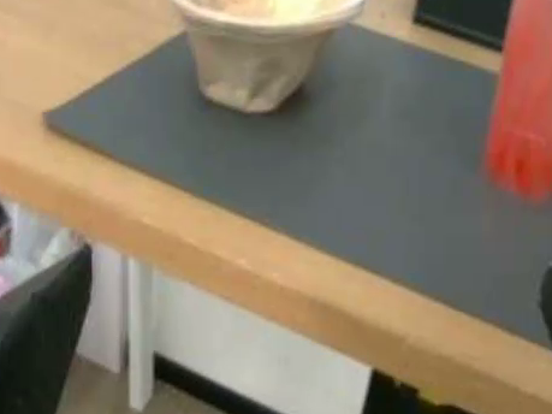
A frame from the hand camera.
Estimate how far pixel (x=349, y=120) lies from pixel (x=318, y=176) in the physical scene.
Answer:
9.3 cm.
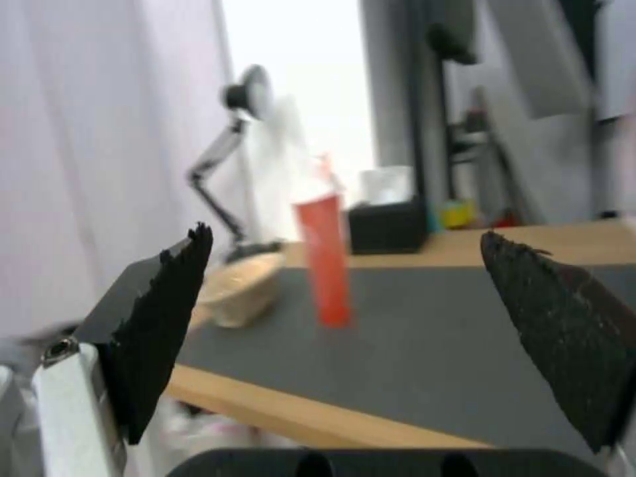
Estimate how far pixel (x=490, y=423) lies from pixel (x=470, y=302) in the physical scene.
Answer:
23.4 cm.
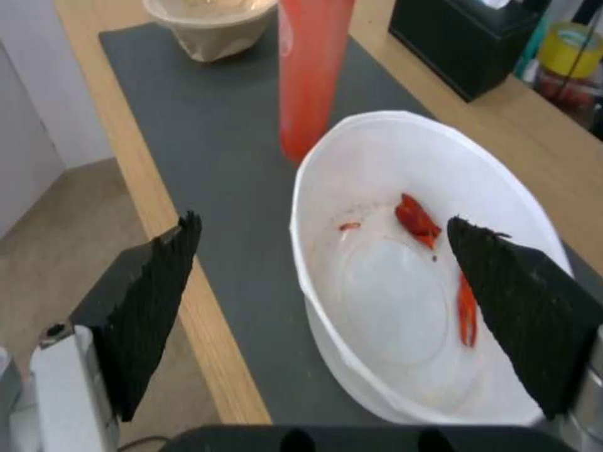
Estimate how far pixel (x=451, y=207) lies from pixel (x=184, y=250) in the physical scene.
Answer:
31.2 cm.
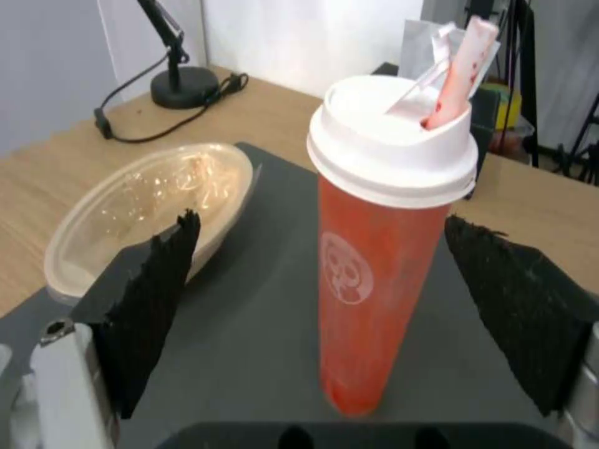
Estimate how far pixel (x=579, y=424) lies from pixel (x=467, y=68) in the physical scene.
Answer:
10.0 cm.
